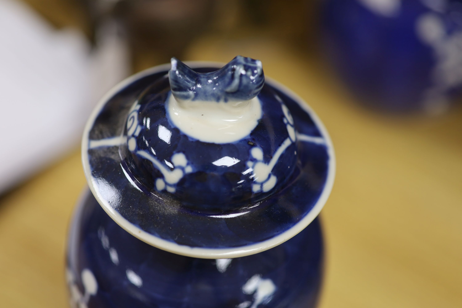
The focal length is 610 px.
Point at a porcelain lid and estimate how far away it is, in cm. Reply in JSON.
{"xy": [208, 159], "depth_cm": 20.2}
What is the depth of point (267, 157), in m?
0.209
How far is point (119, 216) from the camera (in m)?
0.200
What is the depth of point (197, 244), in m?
0.196
